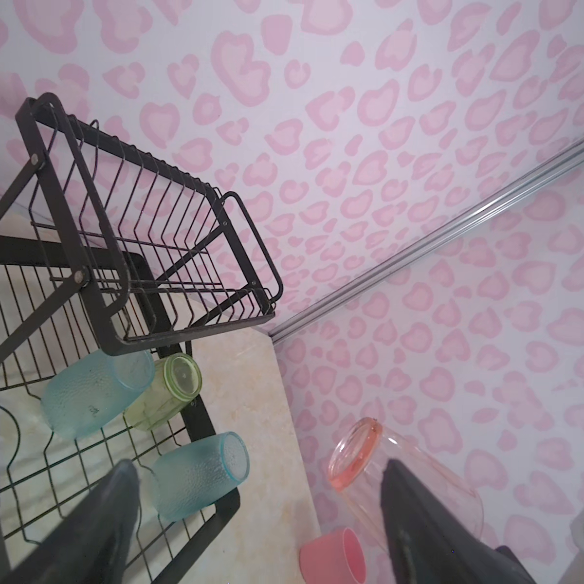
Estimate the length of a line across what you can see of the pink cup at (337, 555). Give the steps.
True size: about 12.0 cm
Edge pixels: (299, 555), (363, 555)
Size in the image = 363 - 299 = 64 px
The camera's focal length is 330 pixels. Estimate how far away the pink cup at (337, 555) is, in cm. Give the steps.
Depth = focal length * true size / size in the image = 330 * 12.0 / 64 = 61.9 cm
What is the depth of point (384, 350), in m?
0.83
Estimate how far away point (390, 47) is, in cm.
48.7
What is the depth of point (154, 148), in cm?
50.9
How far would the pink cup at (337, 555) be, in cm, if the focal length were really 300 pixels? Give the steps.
Depth = focal length * true size / size in the image = 300 * 12.0 / 64 = 56.2 cm
